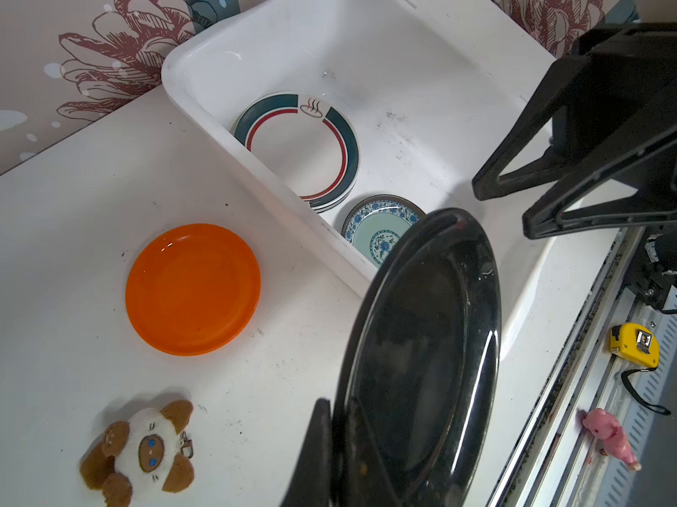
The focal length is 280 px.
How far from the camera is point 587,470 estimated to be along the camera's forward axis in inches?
15.56

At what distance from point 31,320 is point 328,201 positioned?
369mm

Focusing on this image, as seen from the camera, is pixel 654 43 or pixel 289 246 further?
pixel 289 246

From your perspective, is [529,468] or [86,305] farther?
[529,468]

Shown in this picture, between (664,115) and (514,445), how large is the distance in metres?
0.416

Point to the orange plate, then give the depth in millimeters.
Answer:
(193, 288), 356 millimeters

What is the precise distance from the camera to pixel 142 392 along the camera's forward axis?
0.324 metres

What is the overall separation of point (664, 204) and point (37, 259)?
0.553 meters

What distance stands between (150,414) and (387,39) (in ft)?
1.728

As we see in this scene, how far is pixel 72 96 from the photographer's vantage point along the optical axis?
37.1cm

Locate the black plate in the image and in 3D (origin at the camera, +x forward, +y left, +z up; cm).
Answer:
[423,343], at (14.9, -4.4, -4.3)

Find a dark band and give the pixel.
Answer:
(296, 144)

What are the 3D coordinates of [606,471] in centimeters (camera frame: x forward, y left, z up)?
(40.1, -36.7, -27.9)

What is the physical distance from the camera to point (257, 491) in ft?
1.051

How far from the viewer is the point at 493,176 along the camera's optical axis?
167mm

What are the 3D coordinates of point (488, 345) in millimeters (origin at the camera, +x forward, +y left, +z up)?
(180, -94, -54)

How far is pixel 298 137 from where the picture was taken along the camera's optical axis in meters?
0.427

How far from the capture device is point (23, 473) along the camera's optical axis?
0.942ft

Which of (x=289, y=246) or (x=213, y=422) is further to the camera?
(x=289, y=246)

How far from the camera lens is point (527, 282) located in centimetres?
29.1

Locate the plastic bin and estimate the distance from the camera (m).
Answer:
[195, 53], 0.286 m
